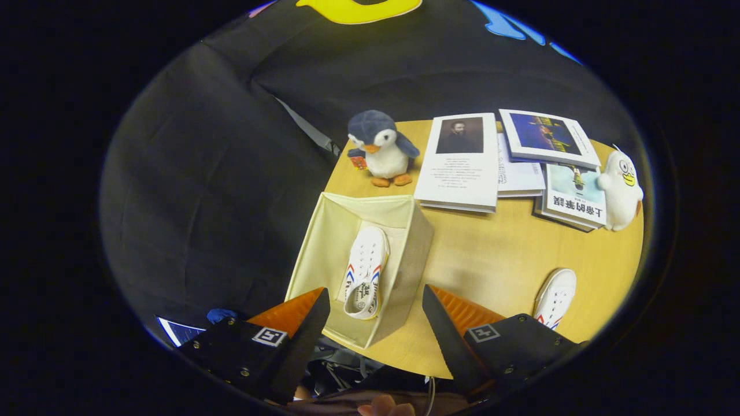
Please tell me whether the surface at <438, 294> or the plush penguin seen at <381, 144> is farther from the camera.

The plush penguin seen at <381, 144>

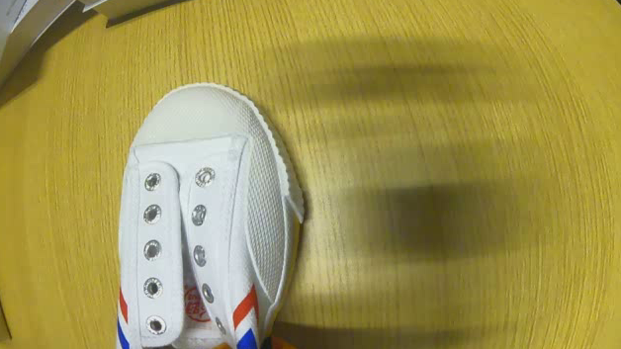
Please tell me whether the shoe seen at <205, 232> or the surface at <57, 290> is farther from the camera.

The surface at <57, 290>

